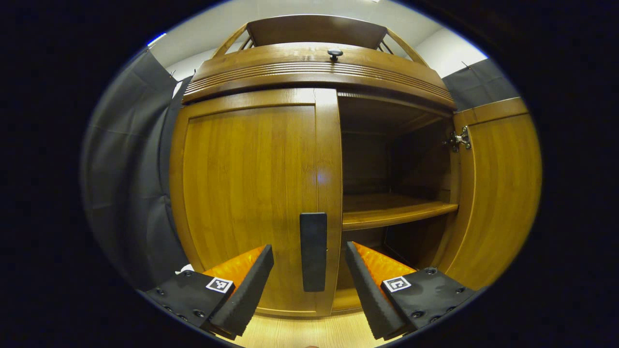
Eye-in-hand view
Looking from the camera, how much further away is the surface at x=349, y=68 than the surface at x=247, y=262? Roughly is fine.
Answer: 9 centimetres.
Work out whether the surface at x=295, y=110 or the surface at x=242, y=283 is the more distant one.
Answer: The surface at x=295, y=110.
What distance separates the surface at x=312, y=134 from the camera? Roughly is fine.
Answer: 20 centimetres.
Does the gap between the lens and the surface at x=257, y=201 exceed 10 centimetres?
Answer: Yes.
Tell me the distance between the camera and the surface at x=257, y=127. Roughly is fine.
Answer: 19 centimetres.
